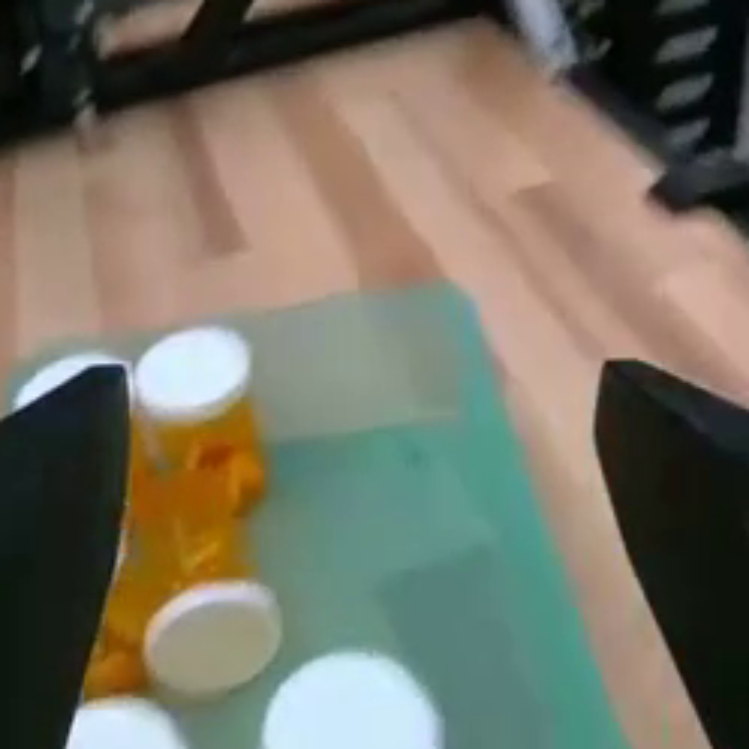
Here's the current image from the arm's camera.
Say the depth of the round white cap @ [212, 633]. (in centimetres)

about 32.4 centimetres

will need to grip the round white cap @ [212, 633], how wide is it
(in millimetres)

about 47 millimetres

